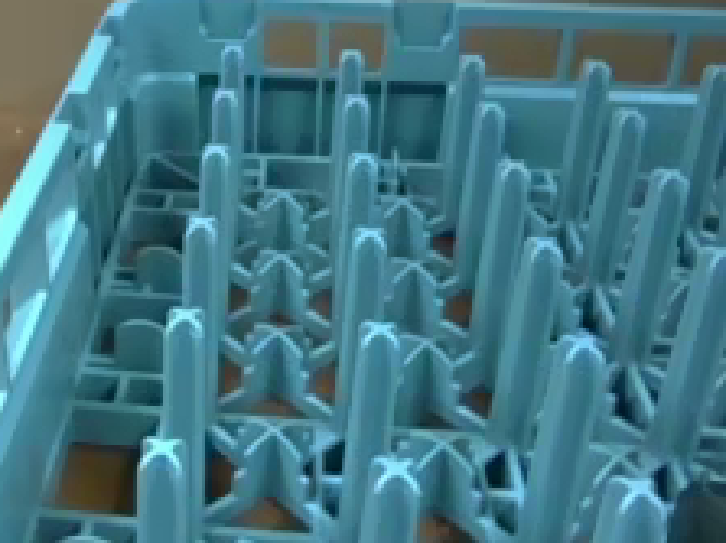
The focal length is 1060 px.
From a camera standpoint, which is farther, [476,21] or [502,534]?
[476,21]

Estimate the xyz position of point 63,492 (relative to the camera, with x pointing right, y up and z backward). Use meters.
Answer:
(-0.101, -0.074, -0.352)

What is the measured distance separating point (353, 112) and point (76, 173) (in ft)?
0.407

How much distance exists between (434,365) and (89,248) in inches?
5.25

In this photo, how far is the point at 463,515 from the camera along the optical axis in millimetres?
348

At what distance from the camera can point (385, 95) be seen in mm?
528

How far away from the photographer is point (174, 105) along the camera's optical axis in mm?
512

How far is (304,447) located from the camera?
0.358 meters

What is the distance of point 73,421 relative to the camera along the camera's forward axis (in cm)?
36.9

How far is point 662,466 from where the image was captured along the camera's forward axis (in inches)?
14.91

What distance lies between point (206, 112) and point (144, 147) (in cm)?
3.6

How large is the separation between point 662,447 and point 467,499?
0.242 feet

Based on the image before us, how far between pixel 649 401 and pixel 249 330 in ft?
0.486

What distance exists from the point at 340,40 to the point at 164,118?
9.5 centimetres

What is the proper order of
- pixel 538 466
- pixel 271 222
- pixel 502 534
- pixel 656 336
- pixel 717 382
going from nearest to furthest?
pixel 538 466, pixel 502 534, pixel 717 382, pixel 656 336, pixel 271 222

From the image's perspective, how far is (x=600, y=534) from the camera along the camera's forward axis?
26.0 cm

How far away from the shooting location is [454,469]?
348mm

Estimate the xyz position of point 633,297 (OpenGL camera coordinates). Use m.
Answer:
(0.095, -0.008, -0.410)

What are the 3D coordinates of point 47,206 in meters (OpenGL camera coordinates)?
(-0.103, 0.021, -0.334)

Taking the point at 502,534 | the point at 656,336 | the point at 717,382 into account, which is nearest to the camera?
the point at 502,534

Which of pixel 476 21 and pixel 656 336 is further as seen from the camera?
pixel 476 21

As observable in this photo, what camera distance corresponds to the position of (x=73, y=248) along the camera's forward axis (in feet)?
1.213

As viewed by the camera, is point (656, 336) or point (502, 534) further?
point (656, 336)
